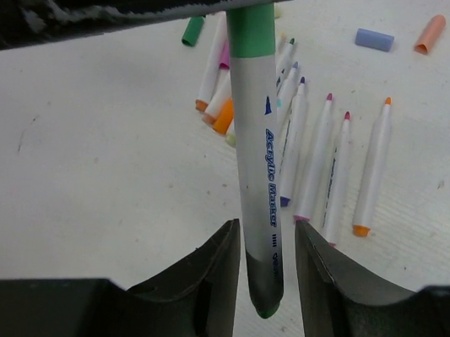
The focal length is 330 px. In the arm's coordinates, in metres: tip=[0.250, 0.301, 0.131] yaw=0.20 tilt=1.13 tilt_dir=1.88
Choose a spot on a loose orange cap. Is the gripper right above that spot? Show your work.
Loose orange cap: at (430, 34)
Spot straight below the gripper: (266, 216)
Offset right in the image ≈ 0.109 m
Offset up in the image ≈ 0.156 m
Image right, in the arm's axes = (cos(yaw), sin(yaw)) = (cos(0.20), sin(0.20)) = (0.980, 0.199)
Image up, in the arm's axes = (-sin(yaw), cos(yaw)) = (-0.199, 0.980)
Move = offset right · image right + offset up · image up = 0.109 · (0.980, 0.199) + 0.156 · (-0.199, 0.980) = (0.076, 0.175) m
Target = tip + move = (0.250, 0.301) + (0.076, 0.175) = (0.326, 0.476) m
Distance to move = √(0.076² + 0.175²) = 0.191 m
Lined up (within 0.02 m)? 0.191 ≥ 0.02, so no
